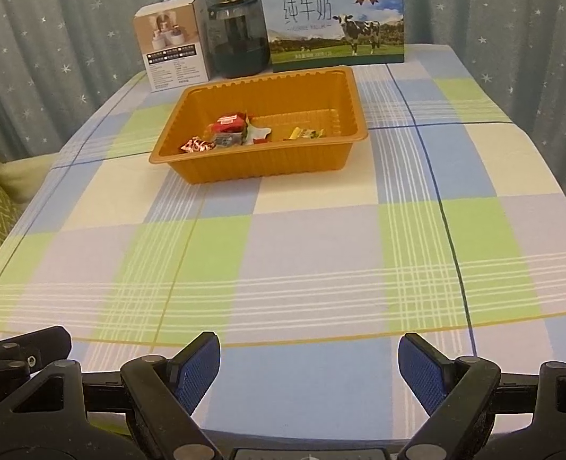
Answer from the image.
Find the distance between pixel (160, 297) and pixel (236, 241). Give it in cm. Approximately 10.6 centimetres
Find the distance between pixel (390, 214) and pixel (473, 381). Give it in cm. Approximately 37.3 centimetres
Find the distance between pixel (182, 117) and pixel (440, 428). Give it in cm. Approximately 58.1 centimetres
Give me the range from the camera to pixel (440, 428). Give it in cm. Approximately 6.1 centimetres
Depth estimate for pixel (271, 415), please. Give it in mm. Approximately 293 millimetres
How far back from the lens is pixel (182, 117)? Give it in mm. Approximately 573 millimetres
